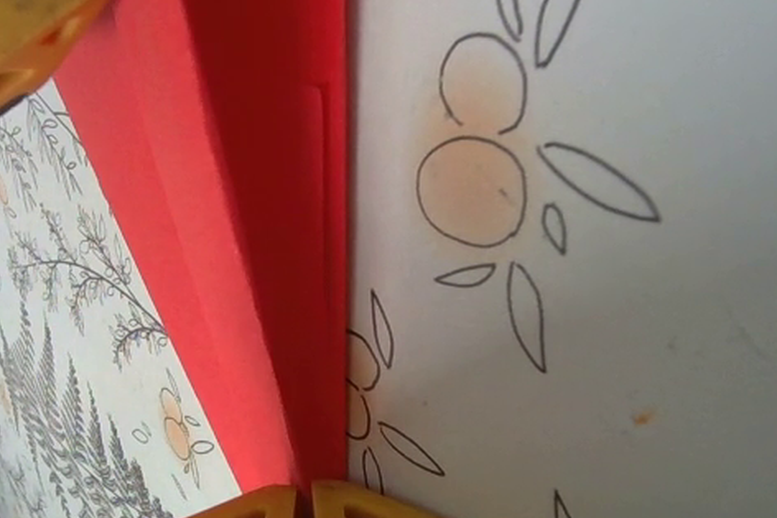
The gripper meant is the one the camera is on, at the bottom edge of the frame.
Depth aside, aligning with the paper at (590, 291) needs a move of 2 centimeters right and 5 centimeters up.
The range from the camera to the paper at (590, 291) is 6 centimeters.
